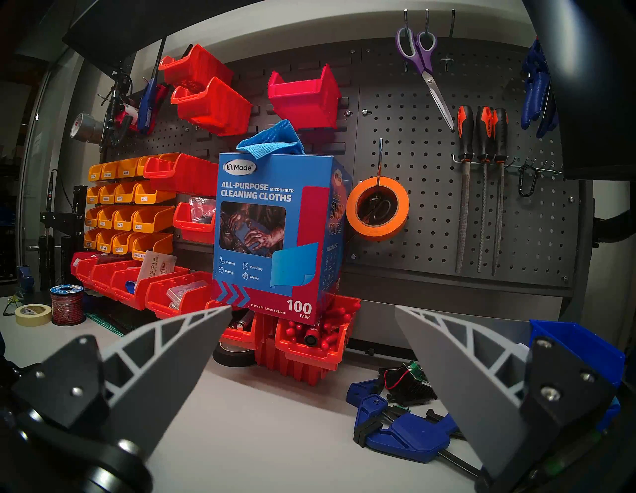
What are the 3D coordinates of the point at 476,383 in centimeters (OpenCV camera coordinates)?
(4.5, 3.8, 5.9)

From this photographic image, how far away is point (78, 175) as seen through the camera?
1.04 meters

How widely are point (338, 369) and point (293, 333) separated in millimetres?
212

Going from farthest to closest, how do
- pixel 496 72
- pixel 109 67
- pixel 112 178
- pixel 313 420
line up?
pixel 109 67
pixel 112 178
pixel 496 72
pixel 313 420

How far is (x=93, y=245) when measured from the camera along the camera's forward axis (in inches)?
26.95

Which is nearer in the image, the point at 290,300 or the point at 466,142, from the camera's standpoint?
the point at 290,300

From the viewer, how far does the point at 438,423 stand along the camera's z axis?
0.995 ft

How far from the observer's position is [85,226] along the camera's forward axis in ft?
2.41

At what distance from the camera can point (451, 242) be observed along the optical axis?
0.44 metres

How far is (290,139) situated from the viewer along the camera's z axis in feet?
1.26

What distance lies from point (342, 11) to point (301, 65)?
294 mm

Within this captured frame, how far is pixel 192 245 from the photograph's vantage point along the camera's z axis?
2.103ft

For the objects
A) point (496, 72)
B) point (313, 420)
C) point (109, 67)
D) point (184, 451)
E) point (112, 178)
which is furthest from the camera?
point (109, 67)

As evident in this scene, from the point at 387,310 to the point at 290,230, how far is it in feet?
0.83

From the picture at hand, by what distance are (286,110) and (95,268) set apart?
0.59 meters

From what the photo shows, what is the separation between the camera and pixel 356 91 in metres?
0.49

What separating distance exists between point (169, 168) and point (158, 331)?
572 mm

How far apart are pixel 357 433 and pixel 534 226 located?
0.46 meters

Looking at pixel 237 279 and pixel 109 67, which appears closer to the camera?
pixel 237 279

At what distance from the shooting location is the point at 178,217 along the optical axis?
17.74 inches

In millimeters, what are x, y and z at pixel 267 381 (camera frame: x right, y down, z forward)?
(-86, 255, 430)

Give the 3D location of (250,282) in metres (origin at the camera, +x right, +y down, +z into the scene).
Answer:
(-0.096, 0.058, 0.362)
